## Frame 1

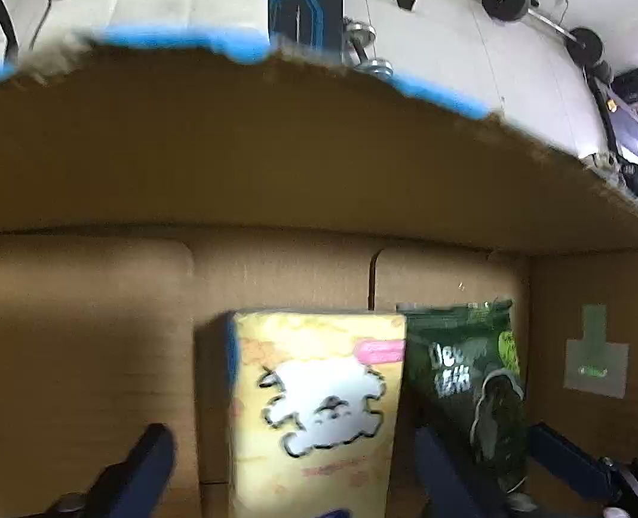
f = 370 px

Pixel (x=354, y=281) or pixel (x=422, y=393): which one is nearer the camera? Pixel (x=422, y=393)
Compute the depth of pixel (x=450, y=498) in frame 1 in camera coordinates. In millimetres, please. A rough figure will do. 81mm
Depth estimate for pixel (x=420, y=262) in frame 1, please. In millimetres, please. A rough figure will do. 185mm
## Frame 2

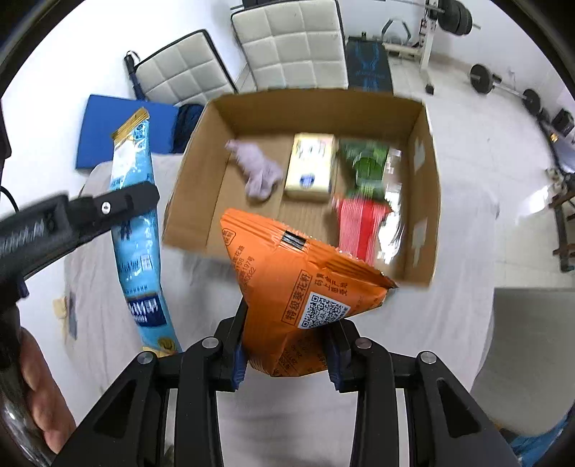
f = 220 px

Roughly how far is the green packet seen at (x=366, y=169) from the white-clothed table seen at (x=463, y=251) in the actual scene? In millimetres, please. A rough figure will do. 210mm
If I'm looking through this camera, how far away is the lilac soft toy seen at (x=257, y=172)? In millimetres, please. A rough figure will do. 323mm
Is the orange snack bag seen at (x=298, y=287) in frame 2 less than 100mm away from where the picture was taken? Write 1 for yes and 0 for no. 1
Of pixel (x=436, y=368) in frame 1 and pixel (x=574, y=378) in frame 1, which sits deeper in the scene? Pixel (x=574, y=378) in frame 1
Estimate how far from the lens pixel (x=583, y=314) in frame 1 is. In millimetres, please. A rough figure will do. 166mm
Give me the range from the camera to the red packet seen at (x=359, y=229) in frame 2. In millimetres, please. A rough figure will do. 270mm
